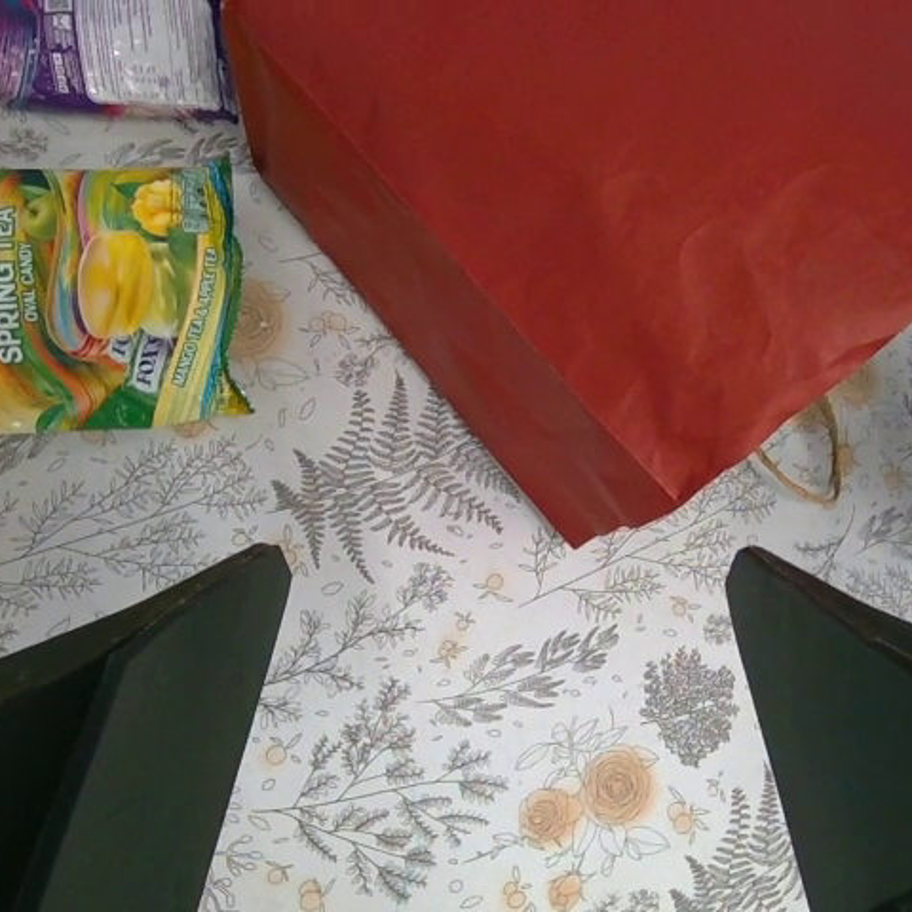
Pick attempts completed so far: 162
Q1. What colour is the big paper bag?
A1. The paper bag is red.

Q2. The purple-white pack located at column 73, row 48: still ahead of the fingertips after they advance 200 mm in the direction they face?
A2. yes

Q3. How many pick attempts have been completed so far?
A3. 162 pick attempts.

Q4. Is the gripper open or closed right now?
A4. The gripper is open, with a wide gap between its two dark fingers.

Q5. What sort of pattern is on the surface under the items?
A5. It has a botanical print of ferns, leafy sprigs and flowers on a white background.

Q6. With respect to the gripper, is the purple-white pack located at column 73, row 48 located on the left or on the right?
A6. The answer is left.

